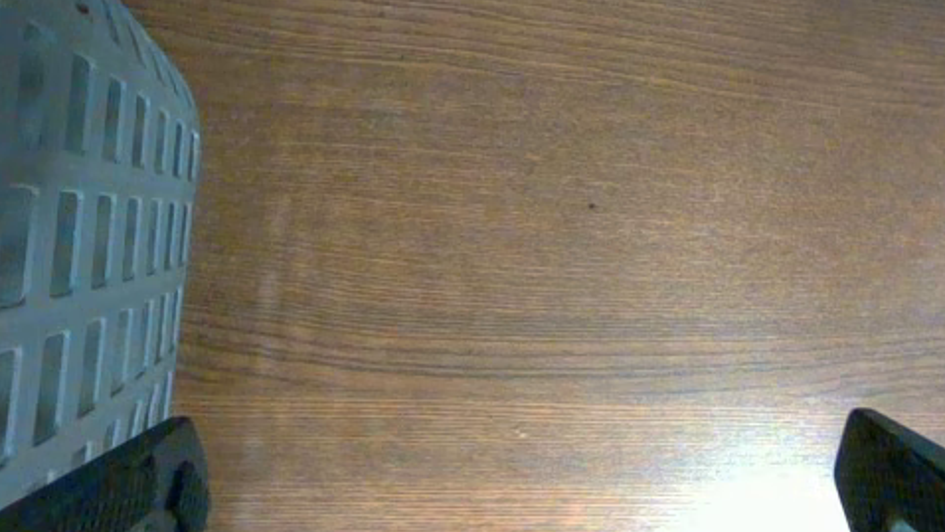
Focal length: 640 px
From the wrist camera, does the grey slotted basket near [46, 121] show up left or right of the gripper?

Left

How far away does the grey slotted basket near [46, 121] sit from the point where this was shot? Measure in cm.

14.9 centimetres

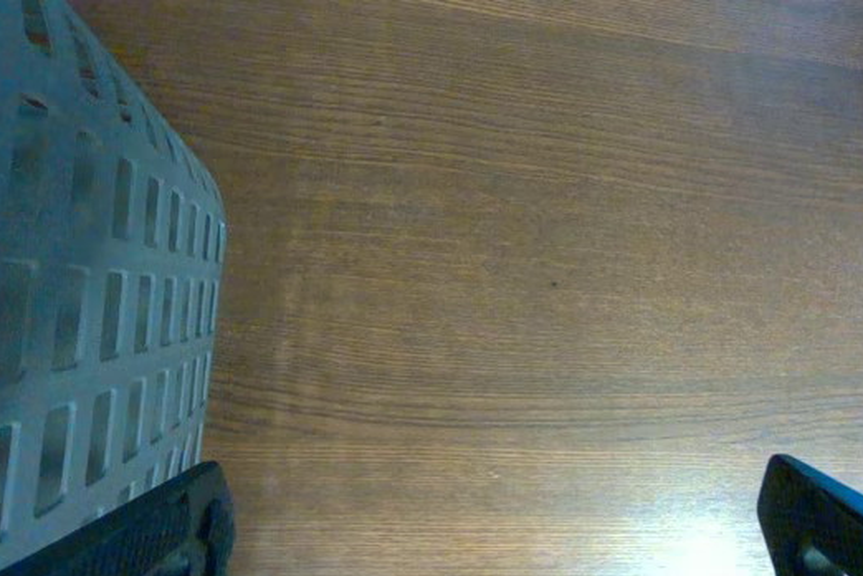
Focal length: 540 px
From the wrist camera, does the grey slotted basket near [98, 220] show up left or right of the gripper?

Left

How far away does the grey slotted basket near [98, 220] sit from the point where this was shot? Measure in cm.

15.0 centimetres

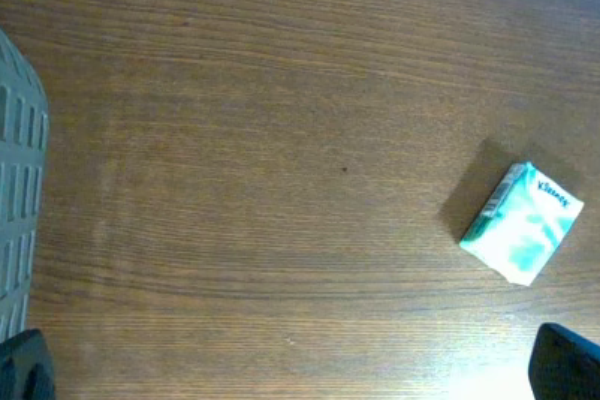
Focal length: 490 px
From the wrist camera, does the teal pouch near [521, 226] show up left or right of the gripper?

Right

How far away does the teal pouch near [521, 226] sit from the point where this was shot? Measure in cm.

34.1 centimetres

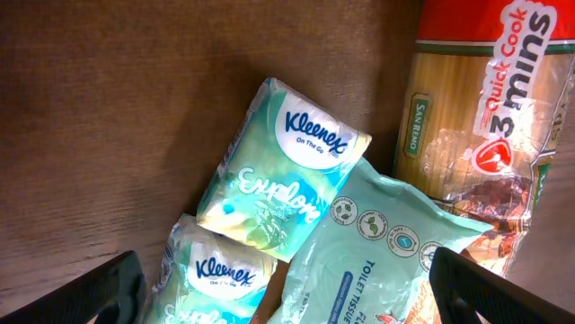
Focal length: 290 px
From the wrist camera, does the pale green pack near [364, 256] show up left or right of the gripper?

Right

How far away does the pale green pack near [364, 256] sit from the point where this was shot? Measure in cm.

14.3 centimetres

